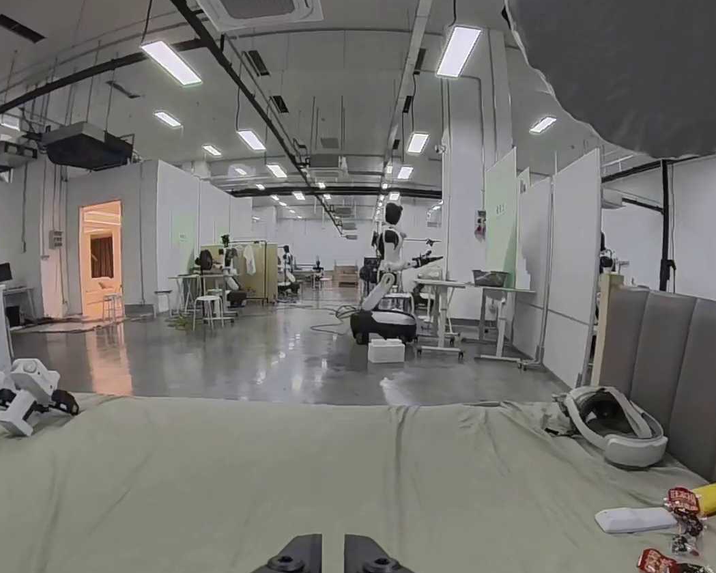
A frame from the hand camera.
<question>please estimate depth for point column 435, row 492</question>
<answer>0.56 metres</answer>
<question>Depth to point column 269, row 84, please.</question>
<answer>7.04 metres</answer>
<question>What's the z-distance of point column 485, row 434 from the camera?</question>
<answer>0.79 metres</answer>
<question>i need the depth for point column 450, row 57</question>
<answer>4.28 metres</answer>
<question>How much larger is the depth of point column 235, row 387 than that of point column 192, row 455?</question>
<answer>2.21 metres</answer>
<question>Estimate, in the real 3D scene, the distance from point column 450, row 57 to point column 485, row 434.</question>
<answer>4.79 metres</answer>
